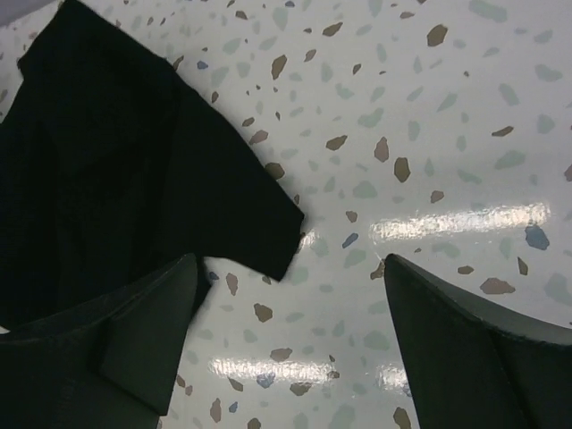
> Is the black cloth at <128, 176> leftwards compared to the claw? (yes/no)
yes
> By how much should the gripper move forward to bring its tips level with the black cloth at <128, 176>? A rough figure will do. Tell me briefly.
Still 0.19 m.
